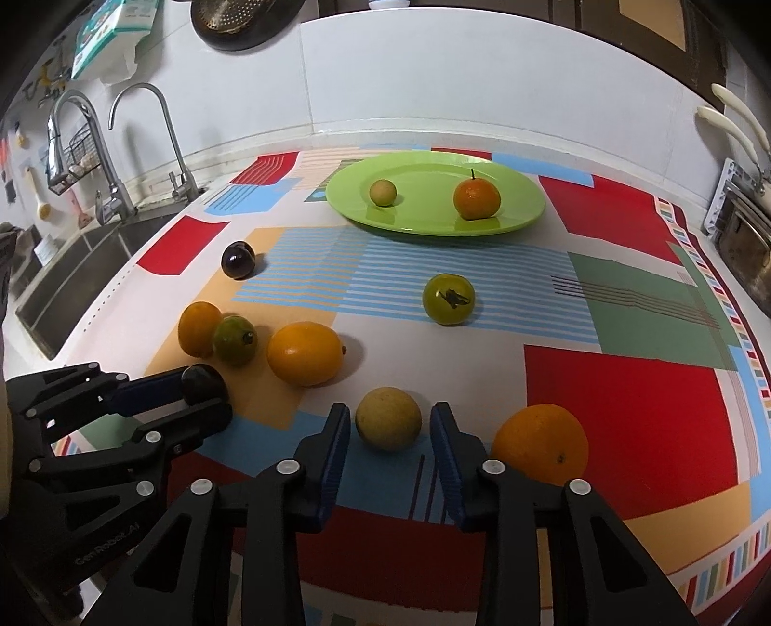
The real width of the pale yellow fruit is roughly 2.7 cm.
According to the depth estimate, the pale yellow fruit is 11.0 cm from the camera.
